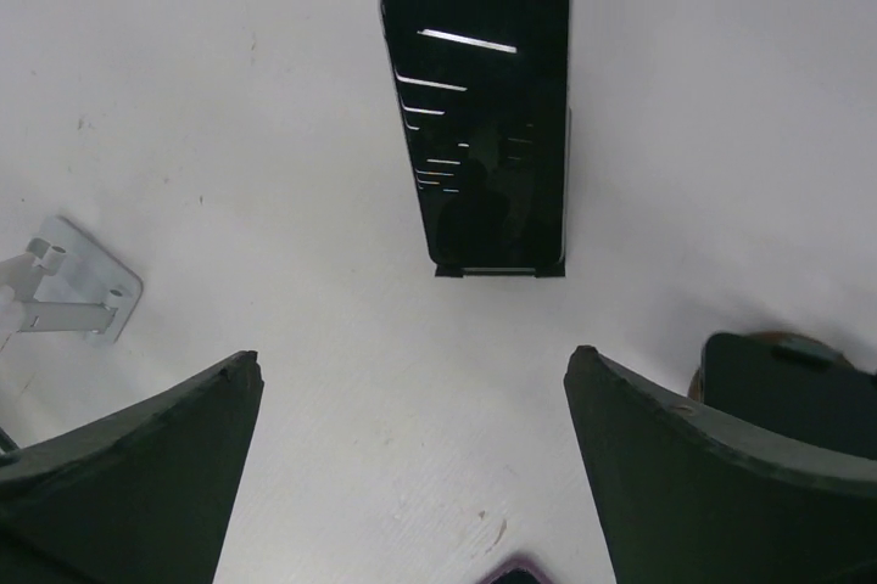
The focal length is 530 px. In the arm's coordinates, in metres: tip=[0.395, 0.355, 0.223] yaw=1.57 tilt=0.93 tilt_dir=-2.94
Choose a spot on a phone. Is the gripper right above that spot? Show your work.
Phone: pixel (478, 51)
Going straight down, the gripper lands at: (497, 330)
Offset right in the picture ≈ 0.010 m, after correcting for the viewing angle (in raw pixels, the point is left of the landing spot)
Offset up in the picture ≈ 0.112 m
Picture right, in the arm's axes = (cos(yaw), sin(yaw)) = (cos(1.57), sin(1.57)) = (0.001, 1.000)
Picture up, in the arm's axes = (-sin(yaw), cos(yaw)) = (-1.000, 0.001)
Move = offset right × picture right + offset up × picture up = 0.010 × (0.001, 1.000) + 0.112 × (-1.000, 0.001) = (-0.112, 0.010) m
Goal = tip + move = (0.395, 0.355) + (-0.112, 0.010) = (0.283, 0.365) m
Distance to move = √((-0.112)² + 0.010²) = 0.112 m
Lined up (within 0.02 m)? 0.112 ≥ 0.02, so no
